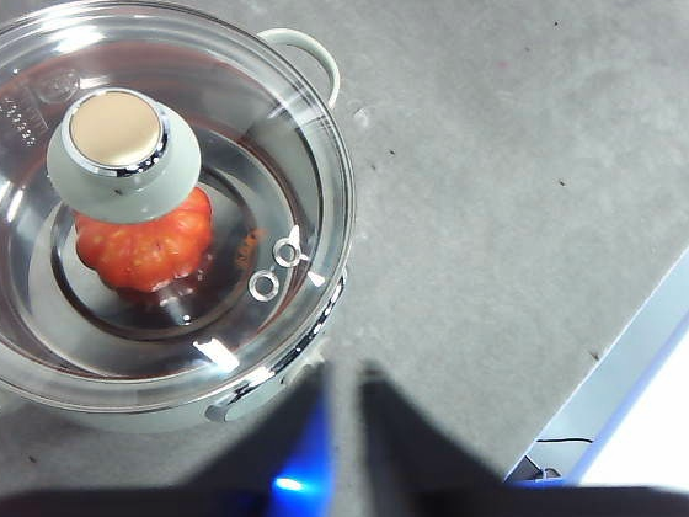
### From the camera's point of view, is the spot at (x=487, y=116) more than 30 cm away? Yes or no?
yes

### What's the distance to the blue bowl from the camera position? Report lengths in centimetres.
no blue bowl in view

### What is the distance between the camera and the lid at (x=268, y=154)? Report lengths in centimetres.
about 39.1 cm

